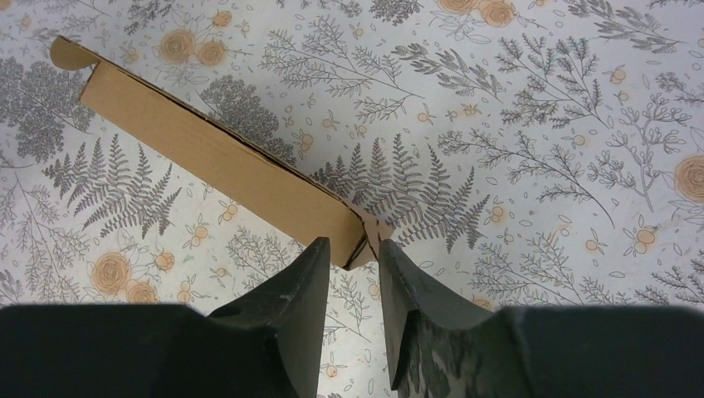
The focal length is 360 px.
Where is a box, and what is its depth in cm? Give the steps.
Position in the image: (265, 186)
Edge pixels: (197, 177), (228, 127)
Apparent size = √((228 - 197)² + (177 - 127)²) = 59 px
Real size ≈ 3.3 cm
Distance from the camera = focal length · real size / apparent size = 360 · 3.3 / 59 = 20.1 cm
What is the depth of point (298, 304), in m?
0.081
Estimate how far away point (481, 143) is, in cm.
31.7
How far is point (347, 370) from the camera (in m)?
0.302
